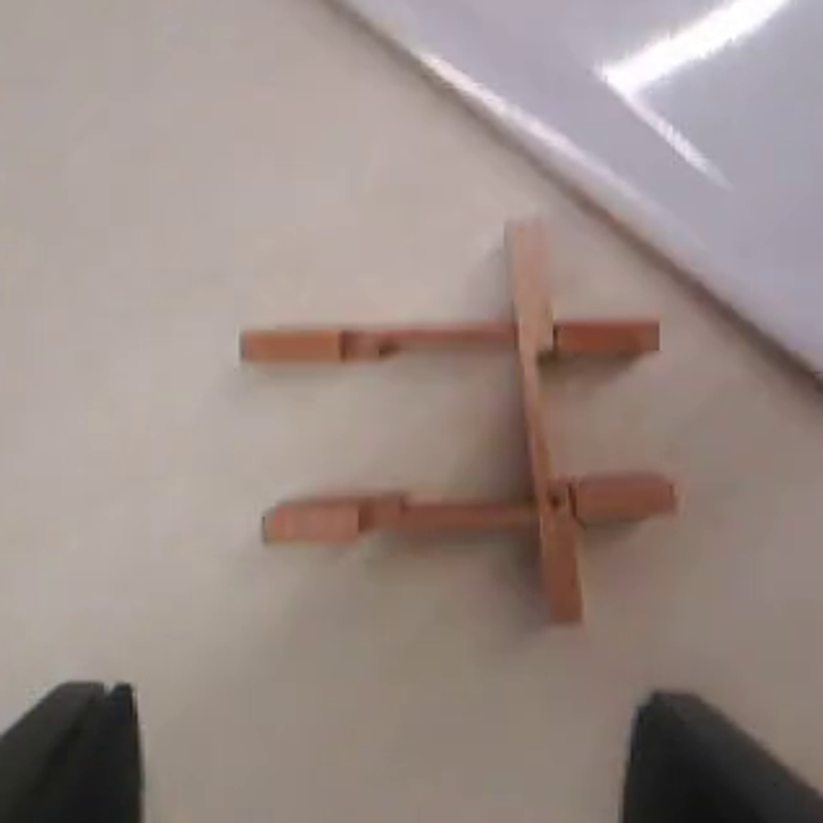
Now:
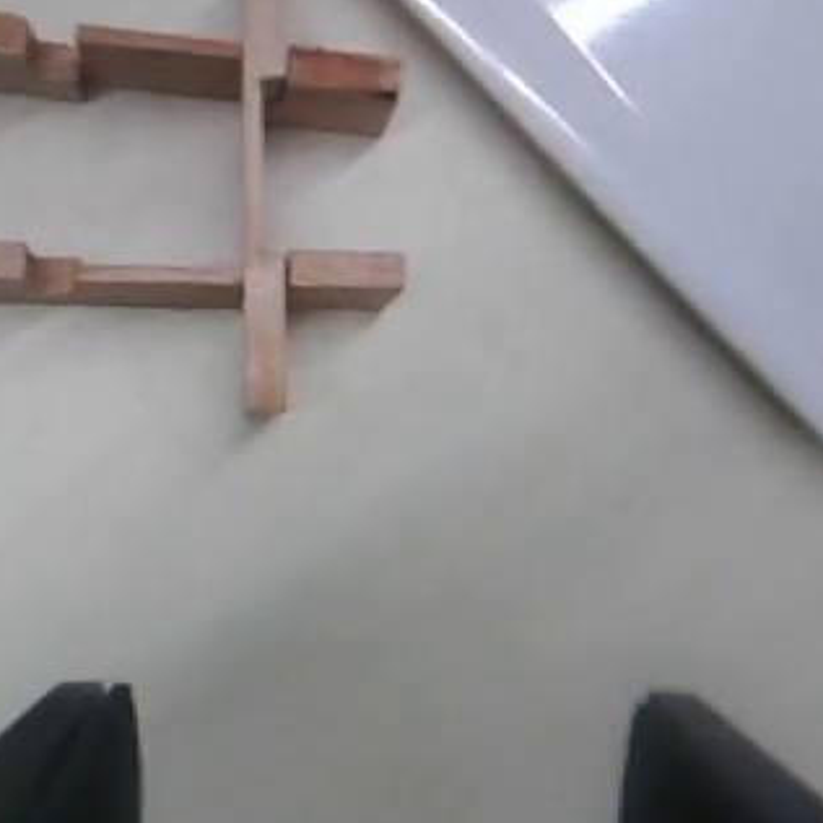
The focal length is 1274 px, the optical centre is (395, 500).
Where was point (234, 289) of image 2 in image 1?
[530, 525]
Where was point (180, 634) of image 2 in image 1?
[503, 796]
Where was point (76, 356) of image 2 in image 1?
[397, 574]
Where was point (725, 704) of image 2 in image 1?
out of view
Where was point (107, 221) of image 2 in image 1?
[412, 460]
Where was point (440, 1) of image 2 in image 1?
[686, 232]
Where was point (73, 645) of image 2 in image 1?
[417, 809]
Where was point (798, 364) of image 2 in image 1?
out of view
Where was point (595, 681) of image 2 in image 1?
out of view
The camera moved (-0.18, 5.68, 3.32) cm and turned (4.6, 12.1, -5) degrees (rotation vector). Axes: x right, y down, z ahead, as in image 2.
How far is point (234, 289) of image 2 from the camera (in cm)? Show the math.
Match in image 1: (530, 525)
Lens distortion: small
With the camera's turn undone = (530, 525) rotated by (-4.6, -12.1, 5) degrees = (253, 628)
Parallax in y = 628 - 289 = 339 px
Pixels from centre = 628 - 500 = 128 px
Depth = (focal length × move down - pixels from centre × move ahead) / parallax = (1274 × 5.68 - 128 × 3.32) / 339 = (7236.32 - 424.96) / 339 = 6811.36 / 339 = 20.1 cm
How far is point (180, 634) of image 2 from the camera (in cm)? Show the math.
Match in image 1: (503, 796)
Lens distortion: small
With the camera's turn undone = (503, 796) rotated by (-4.6, -12.1, 5) degrees = (201, 905)
Parallax in y = 905 - 634 = 271 px
Pixels from centre = 905 - 500 = 405 px
Depth = (focal length × move down - pixels from centre × move ahead) / parallax = (1274 × 5.68 - 405 × 3.32) / 271 = (7236.32 - 1344.6) / 271 = 5891.72 / 271 = 21.7 cm
